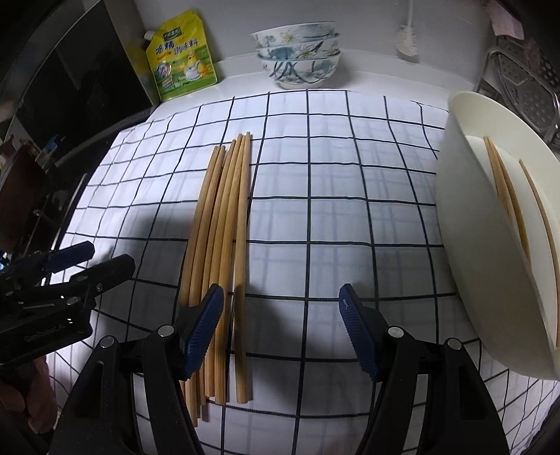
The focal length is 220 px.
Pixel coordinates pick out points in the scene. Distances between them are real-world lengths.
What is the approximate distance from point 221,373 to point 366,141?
0.23m

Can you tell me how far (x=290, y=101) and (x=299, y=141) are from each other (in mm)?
69

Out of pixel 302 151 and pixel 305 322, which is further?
pixel 302 151

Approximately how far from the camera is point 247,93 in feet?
0.88

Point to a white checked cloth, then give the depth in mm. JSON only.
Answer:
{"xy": [333, 182], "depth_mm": 169}

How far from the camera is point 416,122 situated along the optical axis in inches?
7.43

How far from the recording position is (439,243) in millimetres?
135

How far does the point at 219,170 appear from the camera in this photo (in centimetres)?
19.0

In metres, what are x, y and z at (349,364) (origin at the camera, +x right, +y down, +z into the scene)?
(0.041, 0.076, 0.110)

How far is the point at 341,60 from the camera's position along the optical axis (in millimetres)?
273

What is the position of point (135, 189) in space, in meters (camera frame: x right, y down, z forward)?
(-0.166, -0.056, 0.199)

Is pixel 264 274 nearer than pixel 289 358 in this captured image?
No

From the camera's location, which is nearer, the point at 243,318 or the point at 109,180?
the point at 243,318

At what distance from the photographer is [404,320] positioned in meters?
0.12

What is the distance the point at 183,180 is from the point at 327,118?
16.5cm

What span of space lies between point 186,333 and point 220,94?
1.141ft

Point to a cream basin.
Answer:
[472, 245]

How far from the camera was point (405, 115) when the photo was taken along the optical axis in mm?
190

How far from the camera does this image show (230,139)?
211 millimetres
